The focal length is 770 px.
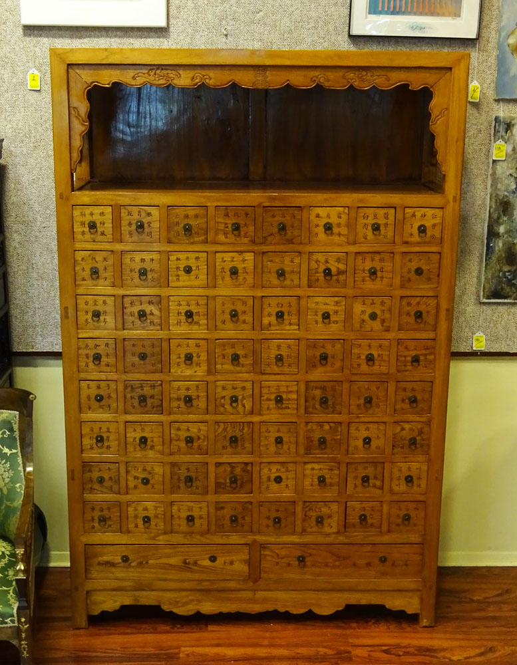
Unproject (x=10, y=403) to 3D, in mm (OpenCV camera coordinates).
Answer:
(-861, 246, 2656)

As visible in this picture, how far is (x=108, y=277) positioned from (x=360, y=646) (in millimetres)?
1654

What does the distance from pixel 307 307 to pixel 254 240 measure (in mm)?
298

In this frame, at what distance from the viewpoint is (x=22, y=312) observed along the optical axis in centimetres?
316

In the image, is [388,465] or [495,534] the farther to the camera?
[495,534]

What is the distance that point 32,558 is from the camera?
2607 millimetres

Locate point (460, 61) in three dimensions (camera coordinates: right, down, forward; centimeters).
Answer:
(66, -89, 250)

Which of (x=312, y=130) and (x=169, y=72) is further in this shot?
(x=312, y=130)

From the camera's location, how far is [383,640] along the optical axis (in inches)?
115

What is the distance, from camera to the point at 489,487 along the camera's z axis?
3402mm

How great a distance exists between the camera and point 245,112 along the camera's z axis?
10.0 feet

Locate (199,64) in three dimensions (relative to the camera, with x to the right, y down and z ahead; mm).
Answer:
(-191, -873, 2496)

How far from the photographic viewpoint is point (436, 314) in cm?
270

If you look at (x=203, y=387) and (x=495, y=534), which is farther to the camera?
(x=495, y=534)

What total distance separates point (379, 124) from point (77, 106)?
122 centimetres

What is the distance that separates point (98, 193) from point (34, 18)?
858mm

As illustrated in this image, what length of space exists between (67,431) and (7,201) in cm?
99

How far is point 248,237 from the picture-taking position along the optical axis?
2.61 meters

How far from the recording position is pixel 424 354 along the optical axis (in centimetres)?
273

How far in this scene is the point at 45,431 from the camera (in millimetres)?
3271

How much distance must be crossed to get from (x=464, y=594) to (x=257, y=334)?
1504 mm
